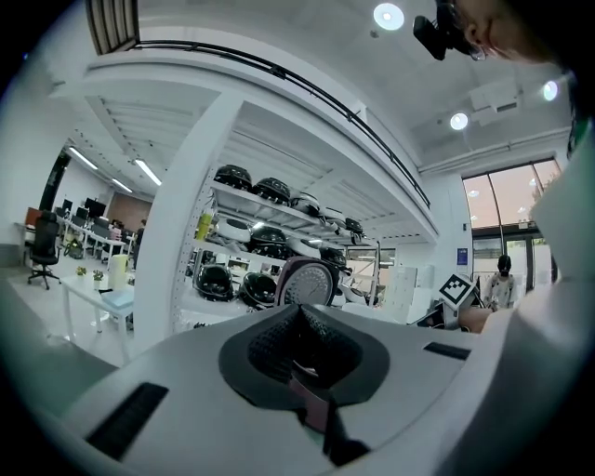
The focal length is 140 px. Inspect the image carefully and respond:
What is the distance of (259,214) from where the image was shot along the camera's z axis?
58.96 inches

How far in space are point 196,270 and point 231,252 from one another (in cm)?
70.5

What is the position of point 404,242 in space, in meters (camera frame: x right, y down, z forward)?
(3.712, 0.159, 4.127)

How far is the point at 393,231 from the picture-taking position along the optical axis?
396.8cm

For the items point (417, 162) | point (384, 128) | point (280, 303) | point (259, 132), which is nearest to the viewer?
point (280, 303)

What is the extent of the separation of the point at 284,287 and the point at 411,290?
4.69 meters

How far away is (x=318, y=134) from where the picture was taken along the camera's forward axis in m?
1.20

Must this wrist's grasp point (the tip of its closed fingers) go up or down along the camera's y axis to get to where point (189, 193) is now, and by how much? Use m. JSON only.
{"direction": "up", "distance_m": 0.314}

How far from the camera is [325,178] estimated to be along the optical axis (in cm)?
218.1

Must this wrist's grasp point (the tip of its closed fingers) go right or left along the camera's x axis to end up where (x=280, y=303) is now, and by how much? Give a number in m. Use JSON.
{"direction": "left", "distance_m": 0.059}

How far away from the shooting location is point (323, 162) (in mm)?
1904

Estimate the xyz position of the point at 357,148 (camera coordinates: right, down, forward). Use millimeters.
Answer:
(742, -1087, 1466)

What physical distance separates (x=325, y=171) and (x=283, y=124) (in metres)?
1.14

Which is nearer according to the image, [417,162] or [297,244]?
[297,244]

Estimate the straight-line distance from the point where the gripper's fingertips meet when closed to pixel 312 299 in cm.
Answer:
44.8

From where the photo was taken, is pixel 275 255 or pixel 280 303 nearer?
pixel 280 303

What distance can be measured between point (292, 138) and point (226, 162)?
1.58 metres

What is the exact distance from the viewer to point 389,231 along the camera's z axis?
4.05 meters

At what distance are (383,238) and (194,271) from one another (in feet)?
18.79

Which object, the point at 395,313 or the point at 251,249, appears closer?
the point at 251,249

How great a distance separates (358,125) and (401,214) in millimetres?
1788

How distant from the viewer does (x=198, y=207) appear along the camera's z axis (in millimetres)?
824

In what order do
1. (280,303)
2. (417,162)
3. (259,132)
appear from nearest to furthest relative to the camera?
(280,303) → (259,132) → (417,162)

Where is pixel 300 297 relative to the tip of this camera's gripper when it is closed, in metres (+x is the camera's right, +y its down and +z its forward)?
(0.008, 0.160, 0.370)

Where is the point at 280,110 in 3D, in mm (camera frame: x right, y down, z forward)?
(-146, -1163, 1020)

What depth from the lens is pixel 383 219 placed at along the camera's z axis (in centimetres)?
319.0

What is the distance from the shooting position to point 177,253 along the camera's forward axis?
0.72 m
